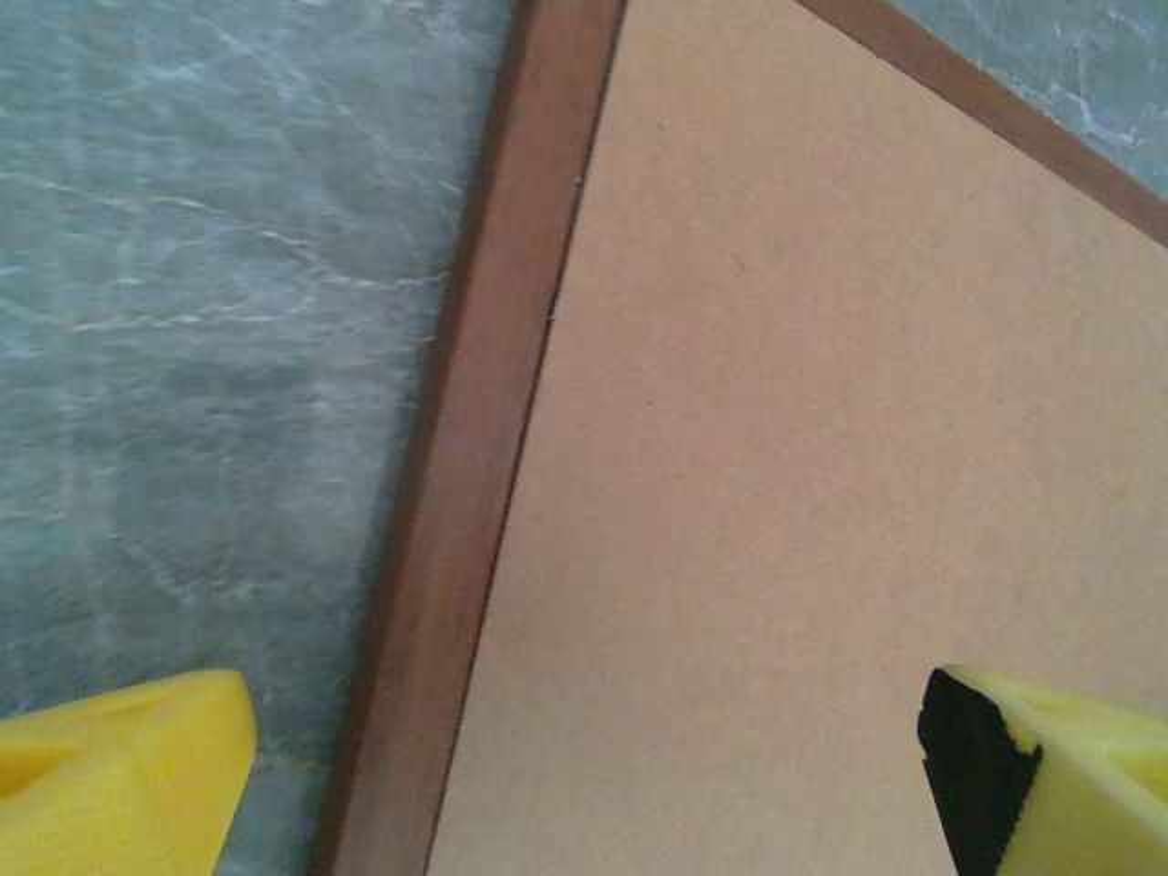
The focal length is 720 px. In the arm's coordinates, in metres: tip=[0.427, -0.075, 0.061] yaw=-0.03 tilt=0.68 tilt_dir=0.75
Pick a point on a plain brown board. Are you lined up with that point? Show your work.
Plain brown board: at (849, 429)
Going straight down, the gripper lands at: (474, 634)
Error right in the picture ≈ 0.097 m
Error up in the picture ≈ 0.036 m
Picture right, in the arm's axes = (cos(yaw), sin(yaw)) = (cos(-0.03), sin(-0.03)) = (1.000, -0.030)
Picture up, in the arm's axes = (-sin(yaw), cos(yaw)) = (0.030, 1.000)
Move = error right × picture right + error up × picture up = 0.097 × (1.000, -0.030) + 0.036 × (0.030, 1.000) = (0.098, 0.033) m
Target = tip + move = (0.427, -0.075) + (0.098, 0.033) = (0.525, -0.042) m
Distance to move = √(0.098² + 0.033²) = 0.103 m
Lined up (within 0.02 m)? 0.103 ≥ 0.02, so no
